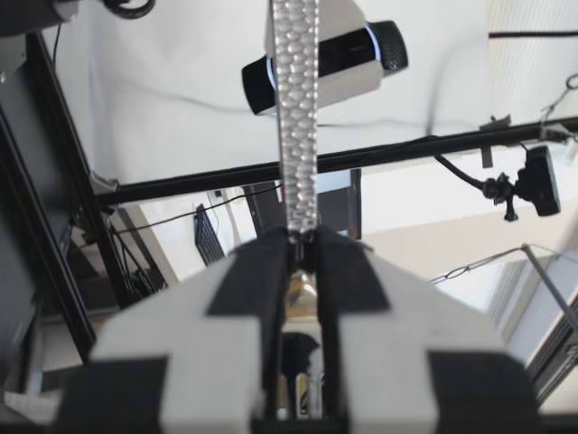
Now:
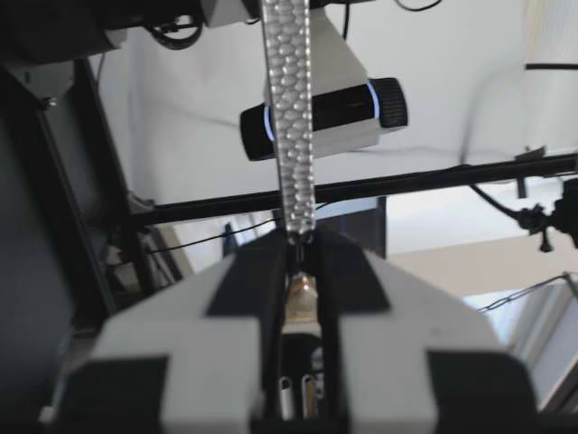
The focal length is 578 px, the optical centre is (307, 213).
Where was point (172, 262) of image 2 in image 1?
[140, 242]
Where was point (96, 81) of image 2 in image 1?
[52, 60]
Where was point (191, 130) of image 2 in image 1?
[154, 107]
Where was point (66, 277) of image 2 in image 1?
[25, 259]
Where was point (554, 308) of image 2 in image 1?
[528, 278]
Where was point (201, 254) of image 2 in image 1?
[172, 233]
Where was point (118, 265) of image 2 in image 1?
[83, 246]
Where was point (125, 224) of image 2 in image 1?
[89, 205]
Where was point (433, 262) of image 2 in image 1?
[409, 236]
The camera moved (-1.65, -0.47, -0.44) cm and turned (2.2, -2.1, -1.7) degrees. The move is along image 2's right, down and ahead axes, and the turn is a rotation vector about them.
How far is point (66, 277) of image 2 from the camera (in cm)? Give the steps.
Match in image 1: (25, 259)
Lens distortion: small
With the camera's turn undone = (25, 259) rotated by (-2.2, 2.1, 1.7) degrees = (48, 272)
Parallax in x = 48 - 66 = -18 px
Pixels from centre = 48 - 307 = -259 px
Depth = (focal length × move right - pixels from centre × move ahead) / parallax = (578 × (-1.65) - (-259) × (-0.44)) / (-18) = (-953.7 - 113.96) / (-18) = -1067.66 / (-18) = 59.3 cm
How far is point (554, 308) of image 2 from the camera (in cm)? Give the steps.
Match in image 1: (528, 278)
Lens distortion: small
With the camera's turn undone = (528, 278) rotated by (-2.2, 2.1, 1.7) degrees = (551, 309)
Parallax in x = 551 - 554 = -3 px, too small to triangulate
Depth ≈ 335.1 cm
